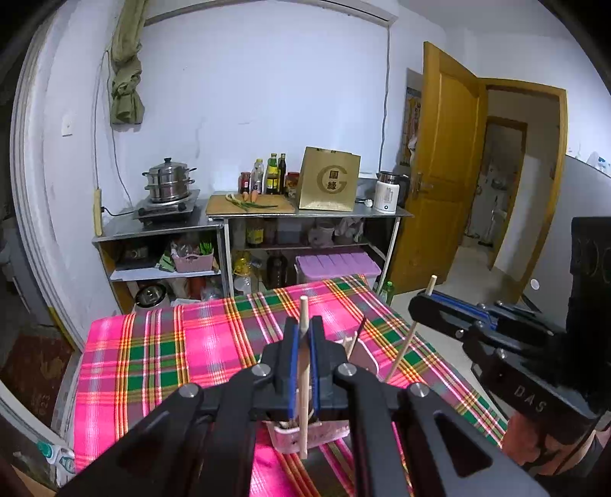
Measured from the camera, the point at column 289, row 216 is 1.12 metres away.
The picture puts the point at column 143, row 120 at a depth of 1.01 metres.
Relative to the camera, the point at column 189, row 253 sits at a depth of 1.10 metres.
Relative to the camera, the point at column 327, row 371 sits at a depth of 0.08 metres.
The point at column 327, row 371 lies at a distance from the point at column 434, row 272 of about 2.14 metres.
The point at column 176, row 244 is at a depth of 1.11 metres.
